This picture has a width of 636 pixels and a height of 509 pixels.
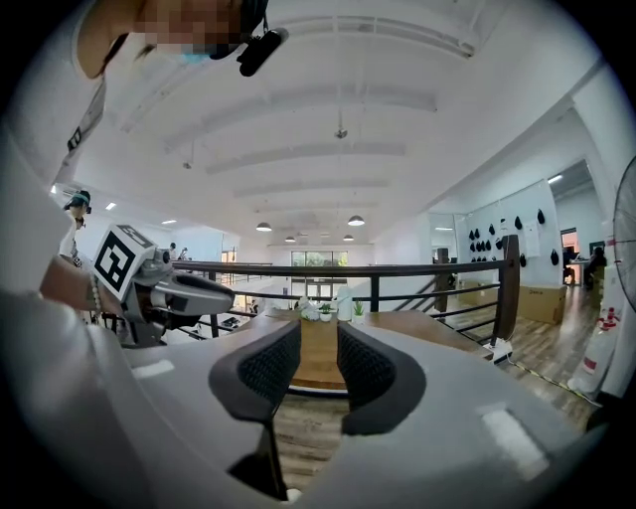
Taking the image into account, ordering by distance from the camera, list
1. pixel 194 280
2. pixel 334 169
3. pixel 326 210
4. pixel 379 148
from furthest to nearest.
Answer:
pixel 326 210 → pixel 334 169 → pixel 379 148 → pixel 194 280

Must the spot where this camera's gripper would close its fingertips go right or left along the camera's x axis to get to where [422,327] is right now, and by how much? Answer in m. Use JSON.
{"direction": "right", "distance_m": 0.501}

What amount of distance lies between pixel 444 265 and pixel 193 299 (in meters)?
1.406

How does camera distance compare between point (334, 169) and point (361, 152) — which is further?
point (334, 169)

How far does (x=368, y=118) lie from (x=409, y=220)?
2599mm

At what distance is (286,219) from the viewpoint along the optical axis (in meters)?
6.179

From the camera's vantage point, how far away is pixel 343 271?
105.5cm

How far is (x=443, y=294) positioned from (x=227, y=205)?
6.455 m

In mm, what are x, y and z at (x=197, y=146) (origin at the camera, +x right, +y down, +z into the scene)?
(-2771, -2347, 2447)

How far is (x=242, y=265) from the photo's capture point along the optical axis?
1160 mm

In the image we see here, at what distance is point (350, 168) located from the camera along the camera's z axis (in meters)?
3.666

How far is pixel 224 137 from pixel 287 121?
145.2 cm

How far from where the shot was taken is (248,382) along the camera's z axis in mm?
50

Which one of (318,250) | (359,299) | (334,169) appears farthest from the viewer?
(318,250)

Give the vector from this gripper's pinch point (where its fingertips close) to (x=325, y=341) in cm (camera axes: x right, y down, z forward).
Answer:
(3.5, 31.9, 43.9)

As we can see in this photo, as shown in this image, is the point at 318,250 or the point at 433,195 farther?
the point at 318,250

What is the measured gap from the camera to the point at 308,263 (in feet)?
22.242

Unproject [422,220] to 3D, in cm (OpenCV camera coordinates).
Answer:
(258.6, -72.1, 324.1)

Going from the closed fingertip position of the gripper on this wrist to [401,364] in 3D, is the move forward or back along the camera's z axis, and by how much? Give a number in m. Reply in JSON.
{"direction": "back", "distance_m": 0.063}

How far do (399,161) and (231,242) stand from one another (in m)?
6.785

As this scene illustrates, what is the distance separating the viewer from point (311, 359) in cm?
42.1

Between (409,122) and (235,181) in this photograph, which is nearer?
(409,122)

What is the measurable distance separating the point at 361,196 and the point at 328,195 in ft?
3.614

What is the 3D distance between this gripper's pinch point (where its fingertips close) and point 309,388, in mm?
377

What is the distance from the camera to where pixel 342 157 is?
3.333 m

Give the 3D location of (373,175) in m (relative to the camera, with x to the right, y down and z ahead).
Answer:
(1.535, -2.077, 3.826)

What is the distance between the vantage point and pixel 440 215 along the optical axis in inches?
133.33
